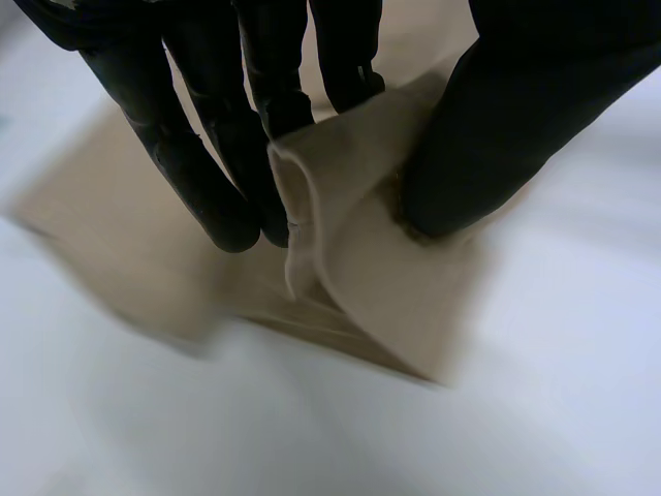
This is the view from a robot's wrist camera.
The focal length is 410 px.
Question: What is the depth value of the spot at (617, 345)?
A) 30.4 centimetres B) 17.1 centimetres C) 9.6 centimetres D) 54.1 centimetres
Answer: B) 17.1 centimetres

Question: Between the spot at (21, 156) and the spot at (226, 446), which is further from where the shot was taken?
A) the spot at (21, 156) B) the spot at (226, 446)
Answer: A) the spot at (21, 156)

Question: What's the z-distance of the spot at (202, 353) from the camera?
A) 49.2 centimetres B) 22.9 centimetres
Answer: B) 22.9 centimetres

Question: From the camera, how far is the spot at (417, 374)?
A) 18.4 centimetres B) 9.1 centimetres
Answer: A) 18.4 centimetres

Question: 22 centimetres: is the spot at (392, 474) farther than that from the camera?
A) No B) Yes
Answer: A) No

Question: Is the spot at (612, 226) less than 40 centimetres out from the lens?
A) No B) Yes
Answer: B) Yes

